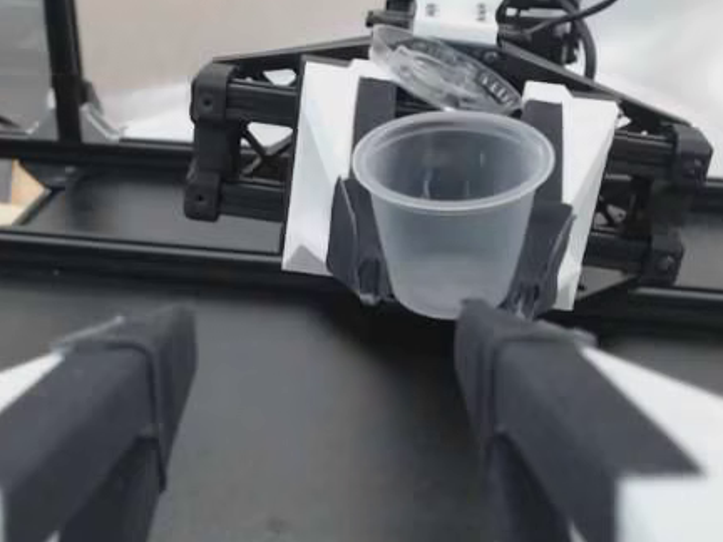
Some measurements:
dist the point at [646, 14] to the point at [19, 281]? Use cm. Answer in JSON. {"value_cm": 52.9}
the depth at the point at [19, 281]? Use cm. Answer in JSON. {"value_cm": 70.1}
Please tell me the depth of the point at [646, 14] as seen from the camera. Use cm. Answer in JSON. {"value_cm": 87.2}
how far away is the point at [129, 230] from the camera in this shot
Use cm. Answer in JSON. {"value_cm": 78.5}
Which is further into the scene, the point at [452, 96] or the point at [282, 298]? Answer in JSON. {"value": "point at [282, 298]"}
How far apart are the point at [282, 298] and the point at [404, 79] in real space, point to point? Use cm. Answer in JSON. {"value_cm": 38.0}
Could you work out the distance between the point at [129, 230] and the point at [287, 480]? Use cm. Answer in JSON. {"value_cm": 32.8}
How far does the camera sit from the point at [287, 480]? Use cm. Answer in JSON. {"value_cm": 51.8}
